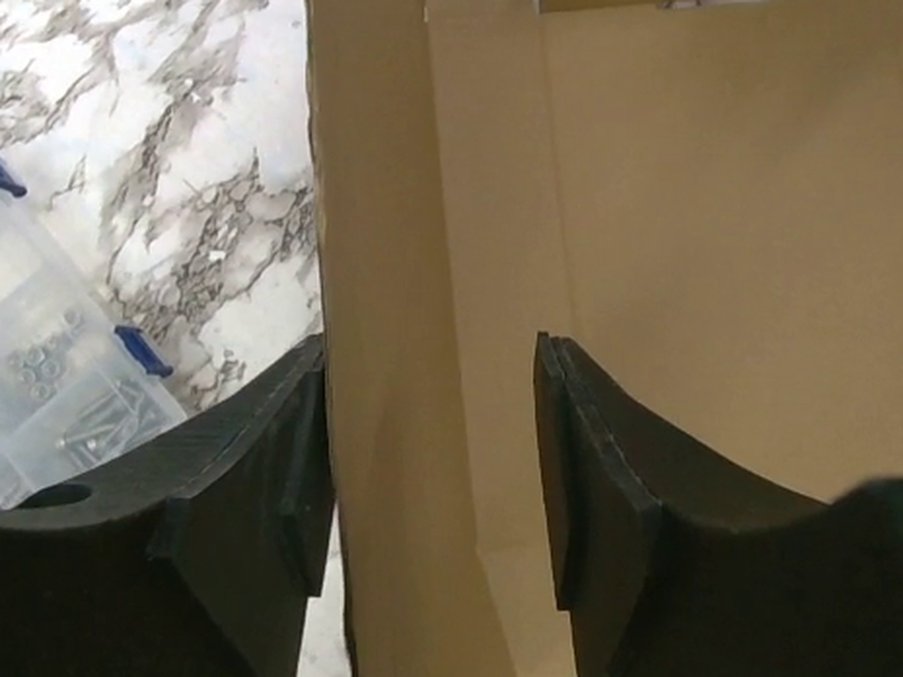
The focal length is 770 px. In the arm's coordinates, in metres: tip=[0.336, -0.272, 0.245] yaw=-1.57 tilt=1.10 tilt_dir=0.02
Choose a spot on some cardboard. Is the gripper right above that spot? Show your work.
Cardboard: at (773, 187)
Going straight down, the gripper lands at: (470, 399)
Offset right in the image ≈ 0.148 m
Offset up in the image ≈ 0.102 m
Image right, in the arm's axes = (cos(yaw), sin(yaw)) = (cos(-1.57), sin(-1.57)) = (0.001, -1.000)
Image up, in the arm's axes = (-sin(yaw), cos(yaw)) = (1.000, 0.001)
Move = offset right × image right + offset up × image up = 0.148 × (0.001, -1.000) + 0.102 × (1.000, 0.001) = (0.102, -0.148) m
New position = tip + move = (0.336, -0.272) + (0.102, -0.148) = (0.438, -0.420) m
Distance to move = √(0.102² + (-0.148)²) = 0.180 m
Lined up (within 0.02 m)? 0.180 ≥ 0.02, so no
